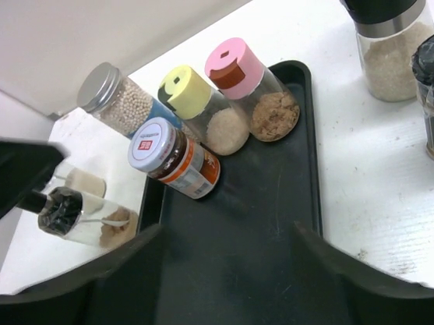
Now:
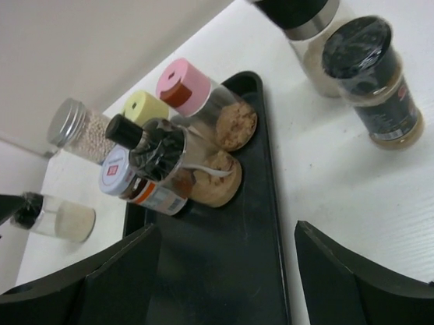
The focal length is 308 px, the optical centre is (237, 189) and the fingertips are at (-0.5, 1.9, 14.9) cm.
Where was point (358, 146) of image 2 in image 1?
[411, 156]
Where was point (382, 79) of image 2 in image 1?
out of view
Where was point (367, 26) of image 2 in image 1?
out of view
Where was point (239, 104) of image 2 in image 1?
[282, 93]
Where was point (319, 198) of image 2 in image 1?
[362, 204]
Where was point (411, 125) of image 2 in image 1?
out of view
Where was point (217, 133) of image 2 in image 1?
[253, 121]
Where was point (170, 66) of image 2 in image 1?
[223, 44]
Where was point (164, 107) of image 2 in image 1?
[206, 87]
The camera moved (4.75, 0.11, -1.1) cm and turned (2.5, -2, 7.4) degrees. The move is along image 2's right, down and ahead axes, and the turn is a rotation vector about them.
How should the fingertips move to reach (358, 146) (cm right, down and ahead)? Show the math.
In image 1: (411, 156)
Lens distortion: small
Without the rotation = (411, 156) rotated by (-2.5, 2, -7.4) degrees = (419, 146)
Shift in x = 419 − 358 = 61 px
Pixels from centre = 419 − 237 = 182 px
Depth = (focal length × move right − pixels from centre × move ahead) ÷ shift = (308 × 4.75 − 182 × (-1.1)) ÷ 61 = (1463 − (-200.2)) ÷ 61 = 1663.2 ÷ 61 = 27.3 cm
Right of the camera = (x − centre x) × depth ÷ focal length = (358 − 237) × 27.3 ÷ 308 = 10.7 cm
Down from the camera = (y − centre y) × depth ÷ focal length = (146 − 189) × 27.3 ÷ 308 = -3.8 cm
From the fingertips = (right, down, depth) − fingertips = (10.7, -3.8, 27.3) − (-0.5, 1.9, 14.9) = (11.2, -5.7, 12.4) cm
Would closing now pinch that exact spot? no
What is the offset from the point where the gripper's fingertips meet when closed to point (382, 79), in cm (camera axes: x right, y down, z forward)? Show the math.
In image 1: out of view, so can't triangulate
Depth ≈ 18.0 cm
Right of the camera ≈ 8.6 cm
Down from the camera ≈ -6.6 cm
From the fingertips = (right, down, depth) − fingertips = (8.6, -6.6, 18.0) − (-0.5, 1.9, 14.9) = (9.1, -8.5, 3.1) cm
Would closing now pinch that exact spot? no
